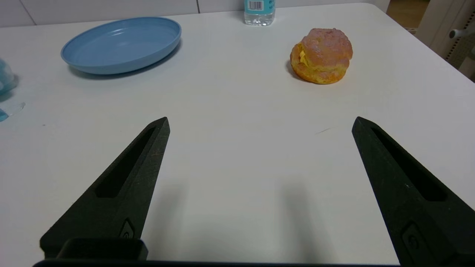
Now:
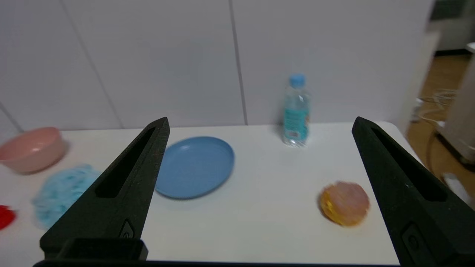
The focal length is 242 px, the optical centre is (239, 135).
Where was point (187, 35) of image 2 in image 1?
out of view
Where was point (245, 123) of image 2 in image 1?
[198, 11]
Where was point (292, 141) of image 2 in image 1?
[255, 20]
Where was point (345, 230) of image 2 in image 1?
[322, 87]
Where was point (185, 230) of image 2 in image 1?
[112, 105]
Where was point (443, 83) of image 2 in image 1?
[405, 22]
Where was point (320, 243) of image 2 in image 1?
[292, 101]
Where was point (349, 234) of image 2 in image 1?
[328, 90]
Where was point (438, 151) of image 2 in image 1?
hidden
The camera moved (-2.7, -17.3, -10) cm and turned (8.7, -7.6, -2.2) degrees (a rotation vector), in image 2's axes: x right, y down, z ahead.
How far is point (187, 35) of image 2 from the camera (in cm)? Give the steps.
Match in image 1: out of view, so can't triangulate
Depth by eye: about 57.1 cm
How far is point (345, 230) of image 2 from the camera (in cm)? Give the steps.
Match in image 1: (322, 87)
Lens distortion: small
Without the rotation = (322, 87) rotated by (-8.7, 7.6, 2.2) degrees = (359, 127)
Parallax in y = 127 - 230 = -103 px
Pixels from centre = 127 - 135 = -8 px
Depth = (focal length * move down - pixels from centre * move ahead) / parallax = (242 * (-17.3) - (-8) * (-10)) / (-103) = (-4186.6 - 80) / (-103) = -4266.6 / (-103) = 41.4 cm
